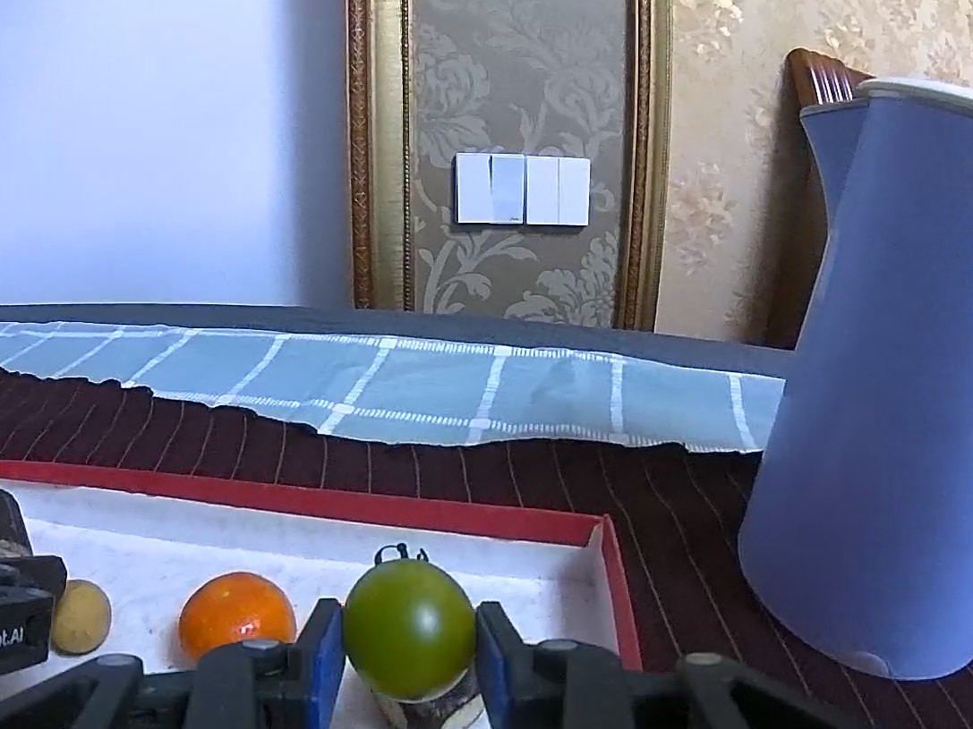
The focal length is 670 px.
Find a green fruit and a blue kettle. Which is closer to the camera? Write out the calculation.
Green fruit: at (407, 625), depth ≈ 12.7 cm
Blue kettle: at (909, 487), depth ≈ 19.6 cm
Depths: 12.7 < 19.6
Closer: green fruit
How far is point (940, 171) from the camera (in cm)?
15.7
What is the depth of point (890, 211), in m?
0.18
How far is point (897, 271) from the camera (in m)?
0.18
